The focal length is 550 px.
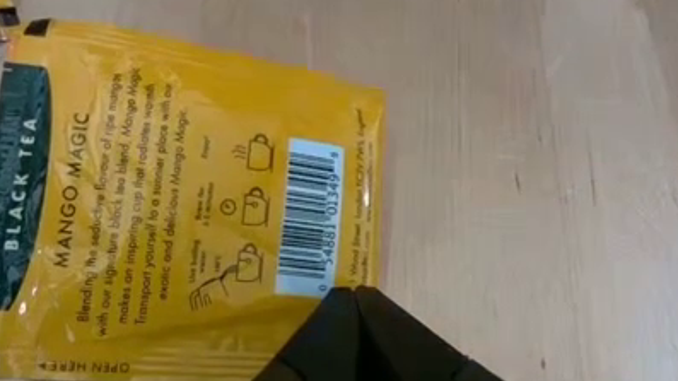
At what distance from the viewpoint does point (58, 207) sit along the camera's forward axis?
79mm

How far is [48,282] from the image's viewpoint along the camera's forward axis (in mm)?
78

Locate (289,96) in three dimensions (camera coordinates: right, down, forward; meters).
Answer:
(-0.009, -0.017, 0.099)

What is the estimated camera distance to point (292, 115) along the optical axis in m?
0.098

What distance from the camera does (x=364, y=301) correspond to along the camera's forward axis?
9.6 cm

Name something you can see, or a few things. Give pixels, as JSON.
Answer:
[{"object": "yellow tea sachet", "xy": [176, 197]}]

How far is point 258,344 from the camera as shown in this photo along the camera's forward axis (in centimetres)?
9.0

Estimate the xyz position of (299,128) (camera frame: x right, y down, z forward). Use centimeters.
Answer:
(-0.7, -1.1, 9.8)

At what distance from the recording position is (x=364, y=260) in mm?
98

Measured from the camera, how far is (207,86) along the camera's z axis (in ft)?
0.303

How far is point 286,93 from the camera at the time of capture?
0.324 ft
